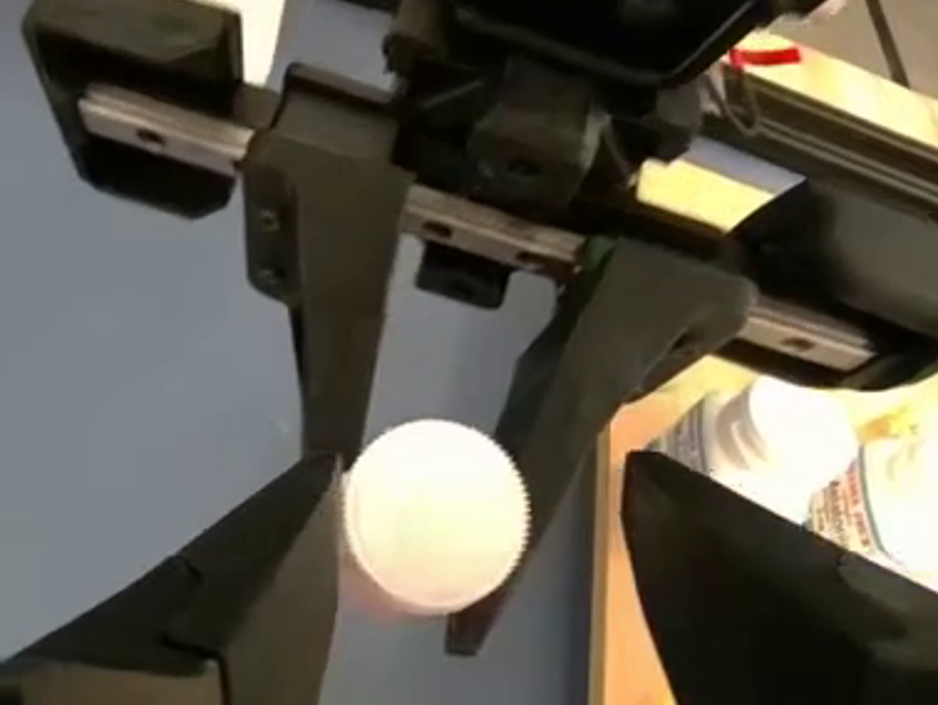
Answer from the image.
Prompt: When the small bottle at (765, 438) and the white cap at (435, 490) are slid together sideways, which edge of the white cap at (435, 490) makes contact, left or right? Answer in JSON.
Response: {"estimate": "right"}

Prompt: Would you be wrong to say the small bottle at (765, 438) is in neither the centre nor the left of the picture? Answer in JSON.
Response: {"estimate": "no"}

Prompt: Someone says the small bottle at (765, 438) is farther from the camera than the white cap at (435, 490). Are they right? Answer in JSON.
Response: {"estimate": "yes"}

